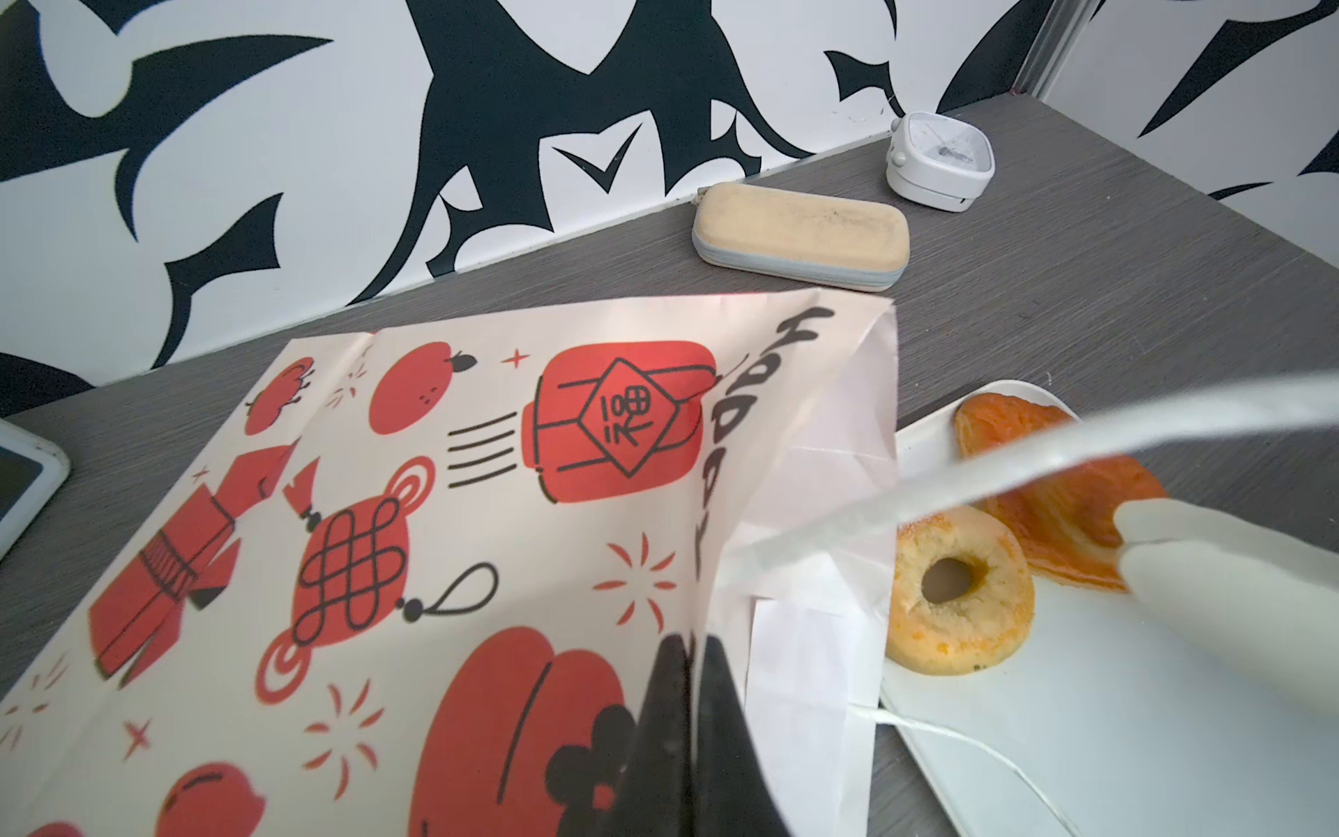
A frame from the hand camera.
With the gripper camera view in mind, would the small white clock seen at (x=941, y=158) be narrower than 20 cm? yes
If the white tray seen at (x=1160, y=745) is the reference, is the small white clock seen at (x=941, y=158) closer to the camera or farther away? farther
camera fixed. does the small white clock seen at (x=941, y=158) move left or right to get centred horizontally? left
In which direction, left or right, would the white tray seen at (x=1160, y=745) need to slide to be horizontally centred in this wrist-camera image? left
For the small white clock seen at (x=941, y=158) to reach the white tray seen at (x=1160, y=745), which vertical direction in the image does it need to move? down
